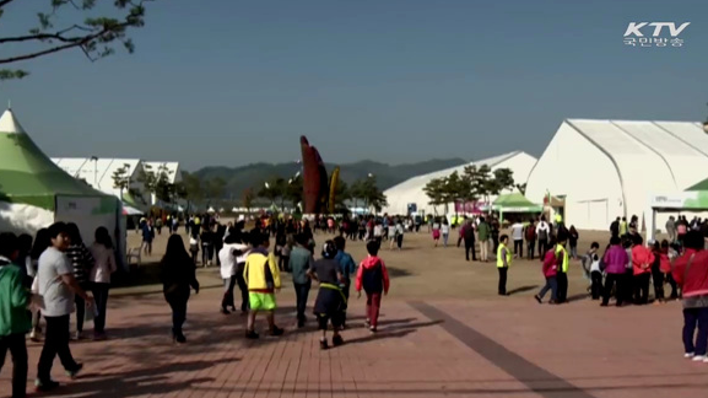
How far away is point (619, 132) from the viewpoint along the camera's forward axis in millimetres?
67076

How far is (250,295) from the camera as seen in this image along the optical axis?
9.69m

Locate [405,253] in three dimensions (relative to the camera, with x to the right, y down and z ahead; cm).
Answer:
(204, 216, 2851)

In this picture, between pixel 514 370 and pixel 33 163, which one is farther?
pixel 33 163

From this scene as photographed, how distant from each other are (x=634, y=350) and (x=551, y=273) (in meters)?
4.82

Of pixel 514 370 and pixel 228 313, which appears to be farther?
pixel 228 313

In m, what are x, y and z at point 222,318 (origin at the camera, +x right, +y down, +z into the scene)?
(-2.17, 1.98, 11.94)

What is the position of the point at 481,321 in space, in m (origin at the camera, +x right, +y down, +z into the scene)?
(2.06, 1.98, 11.66)

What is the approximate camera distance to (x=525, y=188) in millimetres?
78558

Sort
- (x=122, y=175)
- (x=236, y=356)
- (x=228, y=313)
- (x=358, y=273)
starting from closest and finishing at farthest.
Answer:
(x=236, y=356) < (x=358, y=273) < (x=228, y=313) < (x=122, y=175)

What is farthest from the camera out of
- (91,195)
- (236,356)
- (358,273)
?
(91,195)

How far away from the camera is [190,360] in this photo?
8391 mm

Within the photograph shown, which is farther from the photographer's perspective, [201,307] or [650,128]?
[650,128]

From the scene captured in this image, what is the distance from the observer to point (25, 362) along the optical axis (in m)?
6.14

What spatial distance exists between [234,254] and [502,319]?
14.9ft

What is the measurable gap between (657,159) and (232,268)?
55.7 m

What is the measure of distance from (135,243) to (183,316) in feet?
94.6

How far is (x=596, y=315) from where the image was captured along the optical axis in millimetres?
12434

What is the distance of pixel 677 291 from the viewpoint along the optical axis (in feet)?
49.8

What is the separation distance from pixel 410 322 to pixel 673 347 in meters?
3.96

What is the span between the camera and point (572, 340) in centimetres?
978

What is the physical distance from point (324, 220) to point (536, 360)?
142 feet

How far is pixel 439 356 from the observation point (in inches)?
341
